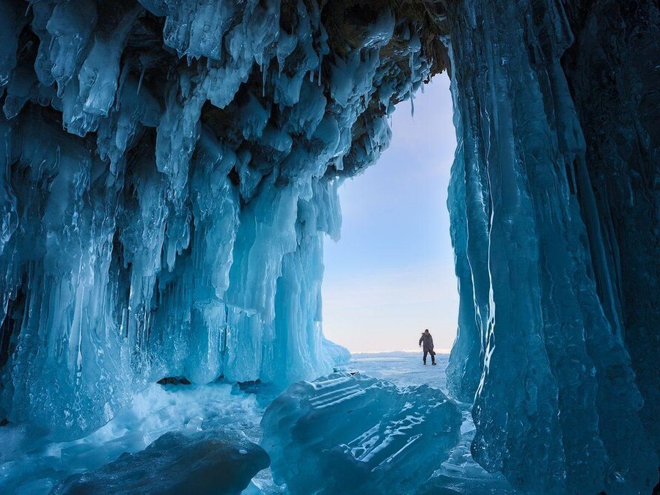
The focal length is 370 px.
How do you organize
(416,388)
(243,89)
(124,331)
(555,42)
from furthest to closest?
(124,331) → (243,89) → (416,388) → (555,42)

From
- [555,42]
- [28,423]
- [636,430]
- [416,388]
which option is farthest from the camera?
[28,423]

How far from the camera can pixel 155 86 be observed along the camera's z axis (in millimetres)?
4968

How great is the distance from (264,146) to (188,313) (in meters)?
3.75

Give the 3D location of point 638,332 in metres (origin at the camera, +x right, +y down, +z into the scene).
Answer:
(1.71, 0.47, 1.89)

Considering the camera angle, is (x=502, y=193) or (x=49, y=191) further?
(x=49, y=191)

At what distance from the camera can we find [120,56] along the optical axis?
4130 millimetres

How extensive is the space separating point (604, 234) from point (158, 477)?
319 centimetres

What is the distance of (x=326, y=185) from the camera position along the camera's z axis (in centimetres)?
927

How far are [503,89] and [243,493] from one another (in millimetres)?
3224

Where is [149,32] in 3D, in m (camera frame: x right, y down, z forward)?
(-1.86, -2.26, 4.18)

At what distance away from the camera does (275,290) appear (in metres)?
8.09

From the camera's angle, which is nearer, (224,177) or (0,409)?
(0,409)

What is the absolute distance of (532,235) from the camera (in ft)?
6.72

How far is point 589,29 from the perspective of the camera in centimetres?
224

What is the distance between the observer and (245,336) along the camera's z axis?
8787mm

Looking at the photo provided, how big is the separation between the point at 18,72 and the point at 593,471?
5.71m

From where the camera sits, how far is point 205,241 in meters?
7.37

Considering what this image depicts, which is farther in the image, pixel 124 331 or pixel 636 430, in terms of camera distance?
pixel 124 331

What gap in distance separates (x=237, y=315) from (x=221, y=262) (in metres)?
2.21

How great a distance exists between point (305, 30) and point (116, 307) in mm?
5412

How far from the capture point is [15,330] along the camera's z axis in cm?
515

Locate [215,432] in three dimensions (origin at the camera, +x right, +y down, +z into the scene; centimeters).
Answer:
(-92, 153, 322)
